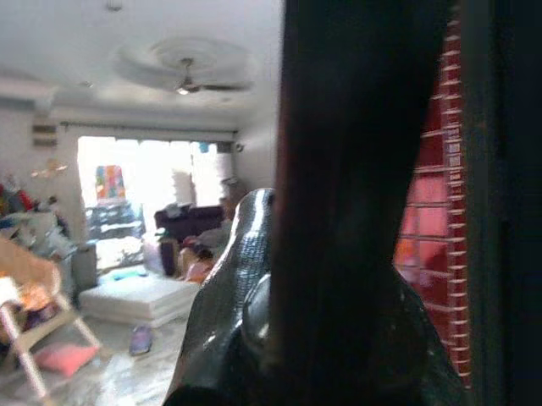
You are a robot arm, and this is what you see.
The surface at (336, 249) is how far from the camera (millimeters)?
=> 60 mm
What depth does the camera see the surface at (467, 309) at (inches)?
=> 20 in
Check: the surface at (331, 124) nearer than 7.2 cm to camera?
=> yep
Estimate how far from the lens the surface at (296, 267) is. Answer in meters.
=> 0.06 m
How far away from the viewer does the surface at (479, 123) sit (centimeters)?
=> 51 cm
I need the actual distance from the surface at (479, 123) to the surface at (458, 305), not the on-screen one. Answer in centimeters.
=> 28 cm
